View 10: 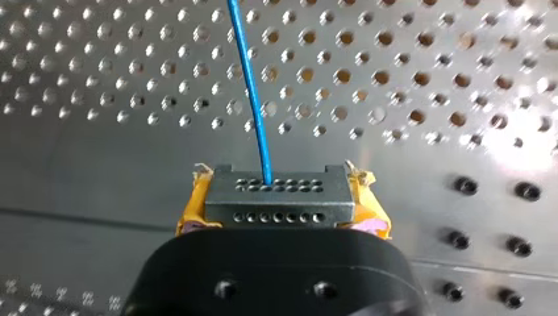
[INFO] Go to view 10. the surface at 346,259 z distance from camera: 79 millimetres
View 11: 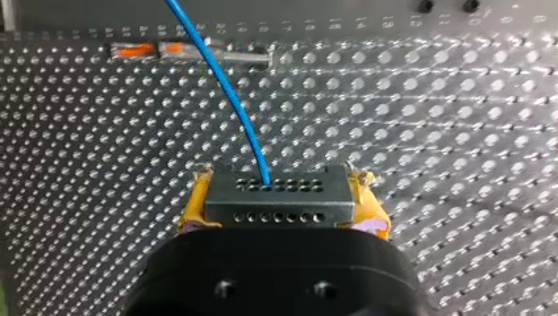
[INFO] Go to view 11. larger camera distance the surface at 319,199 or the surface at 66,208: the surface at 66,208
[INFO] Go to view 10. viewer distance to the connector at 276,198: 113 millimetres
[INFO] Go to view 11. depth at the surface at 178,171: 392 millimetres
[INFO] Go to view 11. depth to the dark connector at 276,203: 111 millimetres
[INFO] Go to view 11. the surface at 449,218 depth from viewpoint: 327 millimetres
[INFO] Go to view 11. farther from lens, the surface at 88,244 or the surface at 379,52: the surface at 88,244
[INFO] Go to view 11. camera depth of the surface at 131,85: 388 millimetres
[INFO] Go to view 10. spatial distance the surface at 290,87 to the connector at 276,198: 123 millimetres
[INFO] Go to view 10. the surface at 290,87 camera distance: 224 millimetres
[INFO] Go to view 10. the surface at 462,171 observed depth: 212 millimetres
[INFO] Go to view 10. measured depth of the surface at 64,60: 245 millimetres
